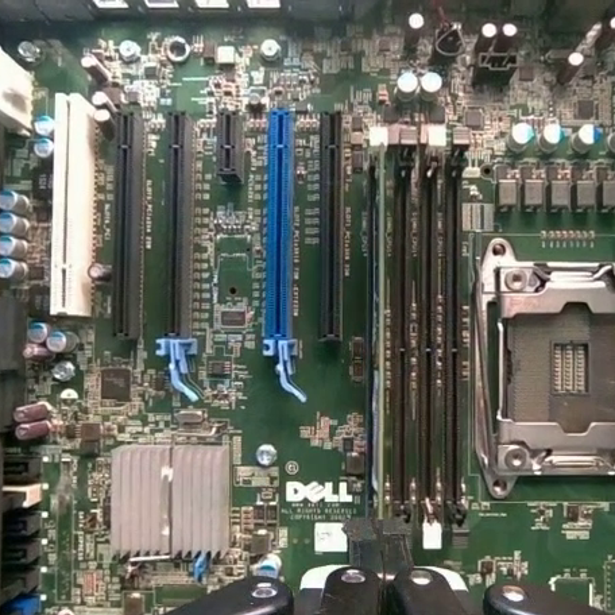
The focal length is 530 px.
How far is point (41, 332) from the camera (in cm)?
20.7
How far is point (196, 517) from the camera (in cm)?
20.5
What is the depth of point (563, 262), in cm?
21.3
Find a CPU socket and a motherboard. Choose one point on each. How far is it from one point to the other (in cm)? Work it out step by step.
CPU socket: pixel (565, 331), depth ~ 21.0 cm
Motherboard: pixel (398, 266), depth ~ 21.3 cm
Difference in the image plane ~ 7.1 cm
Depth difference = 21.3 - 21.0 = 0.3 cm
Straight-line distance = sqrt(difference in the image plane**2 + depth difference**2) = sqrt(7.1**2 + 0.3**2) = 7.1 cm
